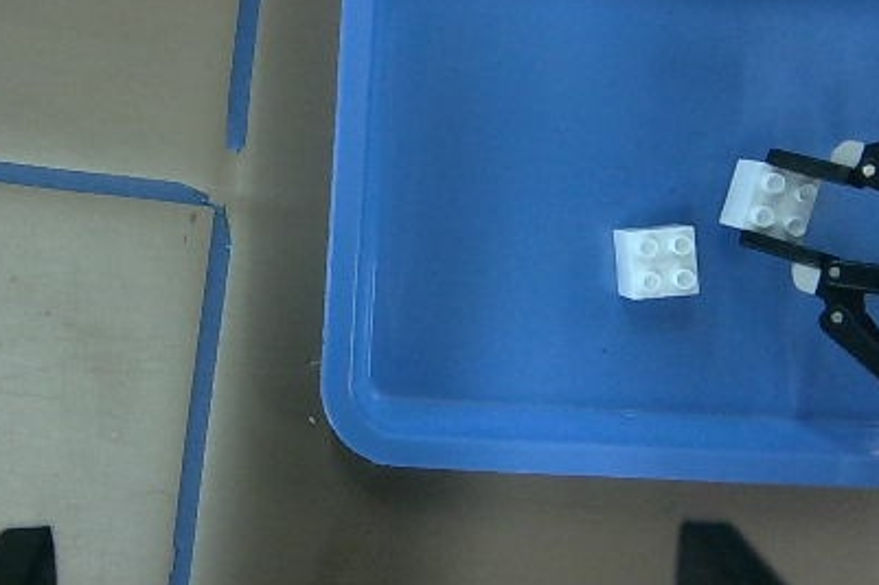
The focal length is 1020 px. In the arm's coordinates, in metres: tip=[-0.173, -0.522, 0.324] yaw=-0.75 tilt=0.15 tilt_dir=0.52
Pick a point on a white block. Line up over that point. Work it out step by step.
White block: at (654, 259)
Spot straight below the gripper: (295, 310)
Gap right in the image ≈ 0.167 m
Gap up in the image ≈ 0.022 m
Image right, in the arm's axes = (cos(yaw), sin(yaw)) = (cos(-0.75), sin(-0.75)) = (0.732, -0.682)
Image up, in the arm's axes = (-sin(yaw), cos(yaw)) = (0.682, 0.732)
Move = gap right × image right + gap up × image up = 0.167 × (0.732, -0.682) + 0.022 × (0.682, 0.732) = (0.137, -0.098) m
New position = tip + move = (-0.173, -0.522) + (0.137, -0.098) = (-0.036, -0.620) m
Distance to move = √(0.137² + (-0.098)²) = 0.168 m
Lined up before the move (within 0.02 m)? 0.168 ≥ 0.02, so no
